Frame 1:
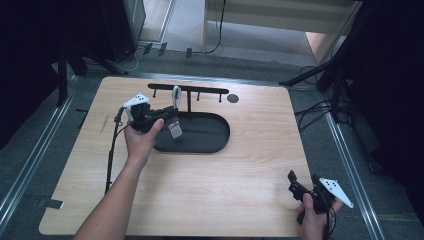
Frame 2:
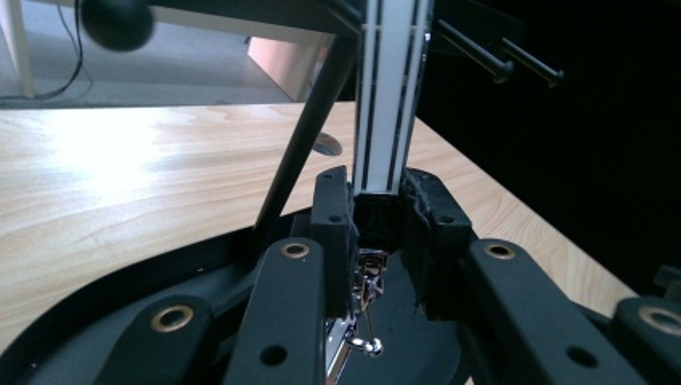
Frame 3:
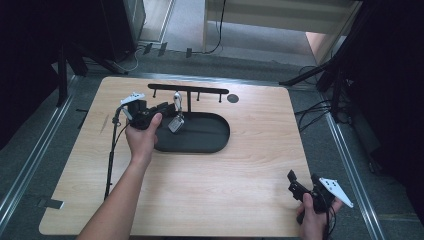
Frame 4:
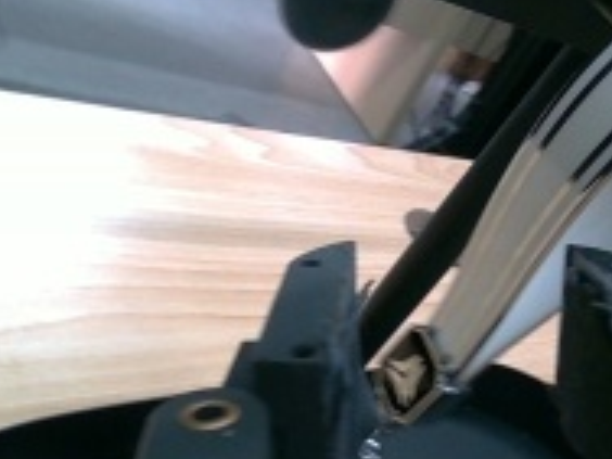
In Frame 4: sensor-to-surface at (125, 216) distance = 12.2 inches
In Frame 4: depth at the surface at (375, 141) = 82.5 inches
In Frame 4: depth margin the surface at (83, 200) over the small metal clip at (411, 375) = 6.5 inches
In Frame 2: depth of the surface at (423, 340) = 10.0 inches
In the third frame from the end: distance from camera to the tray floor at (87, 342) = 6.7 inches
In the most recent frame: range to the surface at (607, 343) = 3.2 inches
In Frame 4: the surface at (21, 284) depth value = 10.2 inches
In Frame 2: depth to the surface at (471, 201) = 17.9 inches
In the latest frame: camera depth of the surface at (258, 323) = 11.5 inches
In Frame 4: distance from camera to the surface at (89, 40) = 71.6 inches
